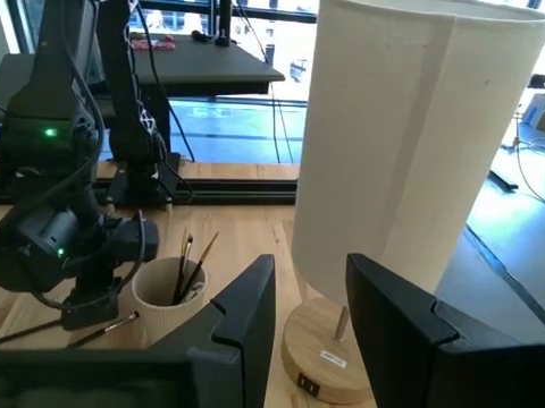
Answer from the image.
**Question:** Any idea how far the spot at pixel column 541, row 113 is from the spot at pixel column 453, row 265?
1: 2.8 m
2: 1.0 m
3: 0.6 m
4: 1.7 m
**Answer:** 1

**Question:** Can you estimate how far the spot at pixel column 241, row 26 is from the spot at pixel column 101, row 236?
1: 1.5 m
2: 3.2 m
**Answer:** 2

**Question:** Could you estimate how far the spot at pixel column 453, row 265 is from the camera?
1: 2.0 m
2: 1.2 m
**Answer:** 1

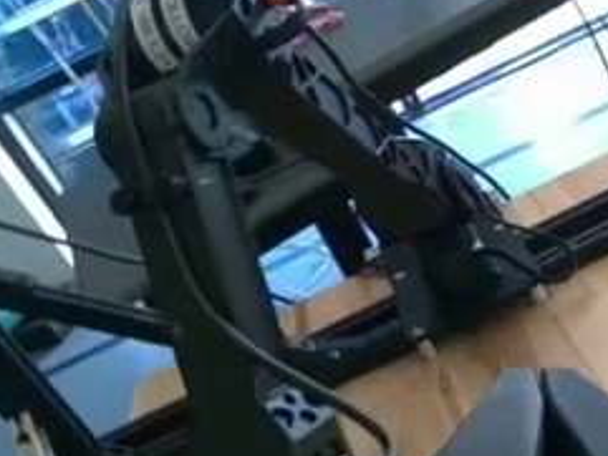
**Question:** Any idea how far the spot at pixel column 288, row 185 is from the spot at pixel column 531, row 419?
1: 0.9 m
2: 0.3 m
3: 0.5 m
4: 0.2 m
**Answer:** 1

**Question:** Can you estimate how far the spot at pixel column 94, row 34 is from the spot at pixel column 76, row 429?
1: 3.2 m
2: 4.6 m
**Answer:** 1

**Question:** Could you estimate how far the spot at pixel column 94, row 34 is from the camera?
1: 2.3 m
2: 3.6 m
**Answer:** 2

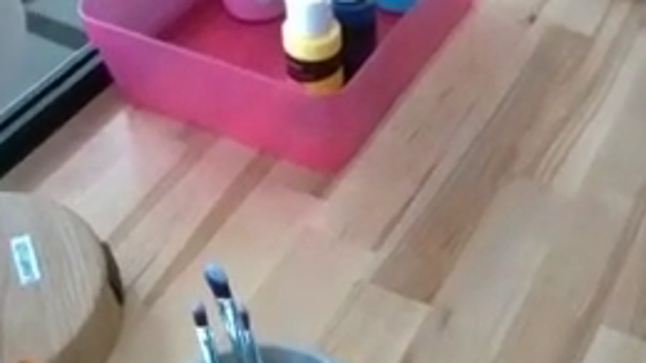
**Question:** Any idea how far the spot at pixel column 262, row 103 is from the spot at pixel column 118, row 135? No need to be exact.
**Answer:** 0.1 m

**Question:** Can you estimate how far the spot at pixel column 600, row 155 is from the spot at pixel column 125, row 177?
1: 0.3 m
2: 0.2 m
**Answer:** 1

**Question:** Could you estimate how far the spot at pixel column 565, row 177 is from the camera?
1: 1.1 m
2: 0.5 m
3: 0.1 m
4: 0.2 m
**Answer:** 2

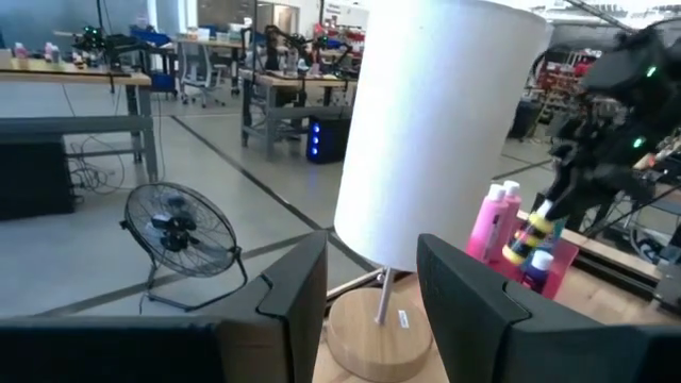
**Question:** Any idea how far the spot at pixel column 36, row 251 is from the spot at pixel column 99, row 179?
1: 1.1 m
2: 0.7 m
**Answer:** 1

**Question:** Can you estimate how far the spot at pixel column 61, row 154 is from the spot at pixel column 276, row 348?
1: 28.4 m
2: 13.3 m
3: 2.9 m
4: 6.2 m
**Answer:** 3

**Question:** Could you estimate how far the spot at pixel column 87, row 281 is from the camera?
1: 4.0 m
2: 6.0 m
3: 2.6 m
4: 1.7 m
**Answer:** 4

